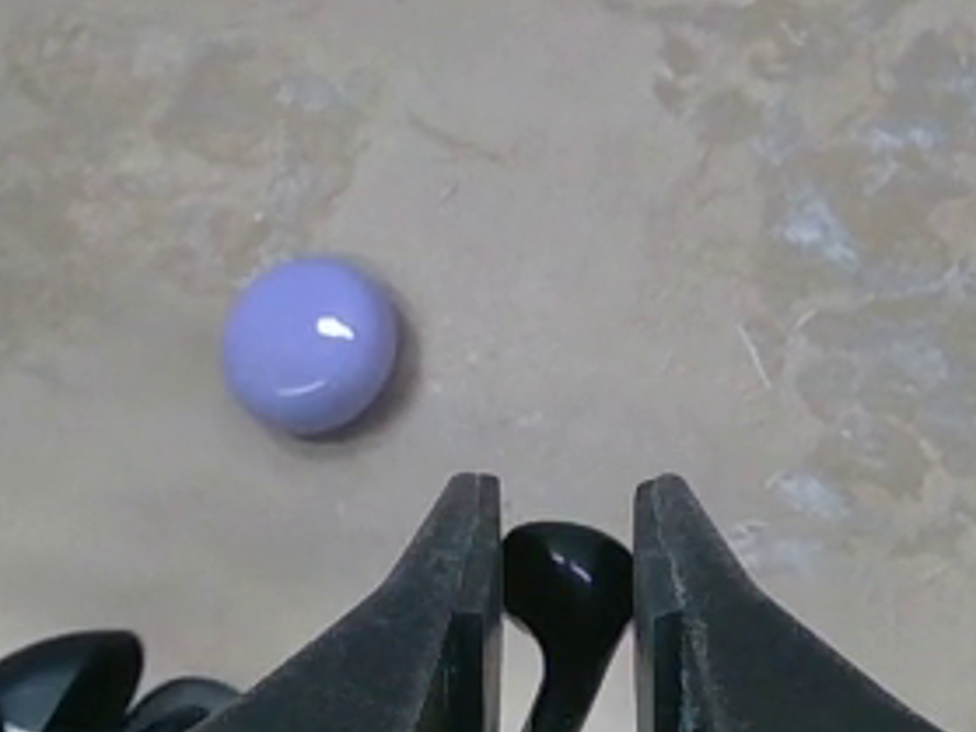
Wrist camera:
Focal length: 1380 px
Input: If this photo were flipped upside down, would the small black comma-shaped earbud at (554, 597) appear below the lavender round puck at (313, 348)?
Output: no
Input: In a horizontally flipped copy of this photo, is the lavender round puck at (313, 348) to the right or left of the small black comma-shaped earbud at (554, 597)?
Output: right
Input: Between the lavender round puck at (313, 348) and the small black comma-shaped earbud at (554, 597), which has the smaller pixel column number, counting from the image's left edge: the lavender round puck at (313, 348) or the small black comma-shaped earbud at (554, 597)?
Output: the lavender round puck
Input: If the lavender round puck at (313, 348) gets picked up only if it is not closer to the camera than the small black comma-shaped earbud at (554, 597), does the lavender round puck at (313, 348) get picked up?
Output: yes
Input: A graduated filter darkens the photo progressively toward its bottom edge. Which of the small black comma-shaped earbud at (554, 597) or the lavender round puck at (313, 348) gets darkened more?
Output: the small black comma-shaped earbud
